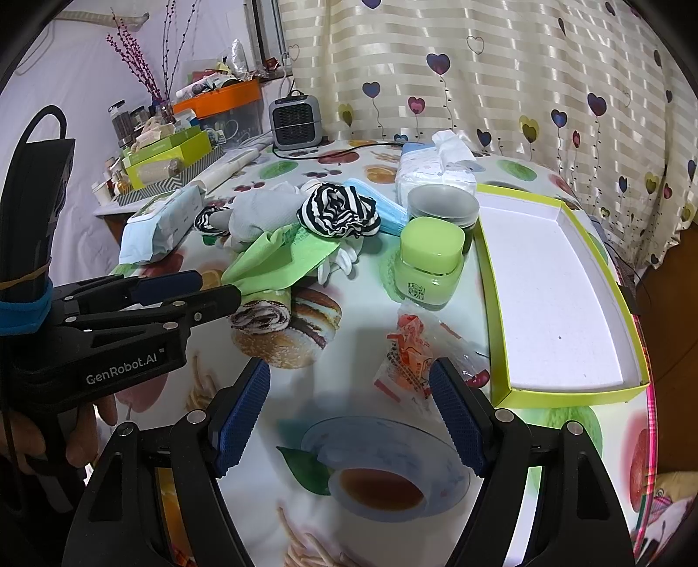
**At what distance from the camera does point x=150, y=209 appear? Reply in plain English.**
Point x=150, y=209 is at a depth of 30.0 centimeters.

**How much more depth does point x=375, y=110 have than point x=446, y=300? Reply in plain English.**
Taking point x=446, y=300 as the reference, point x=375, y=110 is farther away by 37.5 centimeters.

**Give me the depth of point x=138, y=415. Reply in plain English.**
Point x=138, y=415 lies at roughly 16.5 centimeters from the camera.

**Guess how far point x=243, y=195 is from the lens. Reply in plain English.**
Looking through the camera, point x=243, y=195 is about 22.1 centimeters away.

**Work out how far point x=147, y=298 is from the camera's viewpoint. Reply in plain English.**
Measured from the camera, point x=147, y=298 is 14.8 centimeters away.

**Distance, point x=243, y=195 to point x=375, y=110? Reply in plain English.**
Point x=375, y=110 lies at a distance from point x=243, y=195 of about 55.6 centimeters.

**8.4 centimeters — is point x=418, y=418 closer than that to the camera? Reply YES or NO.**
NO

